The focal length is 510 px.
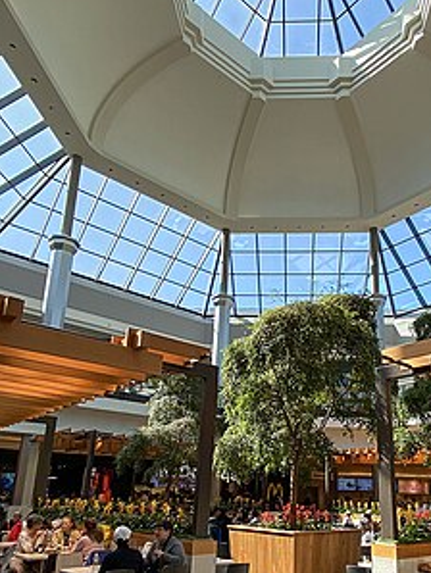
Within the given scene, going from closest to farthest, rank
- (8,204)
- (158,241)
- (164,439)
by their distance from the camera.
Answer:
1. (164,439)
2. (8,204)
3. (158,241)

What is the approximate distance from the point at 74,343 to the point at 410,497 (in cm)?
1909

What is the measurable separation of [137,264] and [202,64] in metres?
7.94

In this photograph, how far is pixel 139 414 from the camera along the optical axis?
19.4 metres

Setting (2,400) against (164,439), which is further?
(164,439)

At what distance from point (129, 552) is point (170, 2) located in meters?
12.4

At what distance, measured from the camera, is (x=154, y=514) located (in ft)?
29.3

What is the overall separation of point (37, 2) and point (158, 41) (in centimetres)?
300

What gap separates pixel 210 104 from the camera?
52.6ft

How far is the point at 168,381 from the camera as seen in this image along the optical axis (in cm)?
1375

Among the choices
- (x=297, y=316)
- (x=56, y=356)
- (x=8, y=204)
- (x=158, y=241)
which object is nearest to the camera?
(x=56, y=356)

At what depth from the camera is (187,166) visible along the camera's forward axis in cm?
1716

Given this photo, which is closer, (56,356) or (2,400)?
(56,356)

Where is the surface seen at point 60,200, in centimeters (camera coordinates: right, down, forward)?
(-484, -253, 1772)

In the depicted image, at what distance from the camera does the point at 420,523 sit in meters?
6.46

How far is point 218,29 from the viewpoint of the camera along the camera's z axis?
51.5 ft

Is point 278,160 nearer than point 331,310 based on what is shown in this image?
No

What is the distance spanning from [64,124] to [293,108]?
6.58 meters

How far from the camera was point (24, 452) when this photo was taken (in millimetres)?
18632

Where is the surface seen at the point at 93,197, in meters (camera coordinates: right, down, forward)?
(-3.98, -2.79, 18.48)

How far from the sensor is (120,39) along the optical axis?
13.8 m

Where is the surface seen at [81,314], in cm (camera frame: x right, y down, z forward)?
(-471, 119, 1910)

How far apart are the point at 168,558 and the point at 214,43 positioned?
44.9 feet
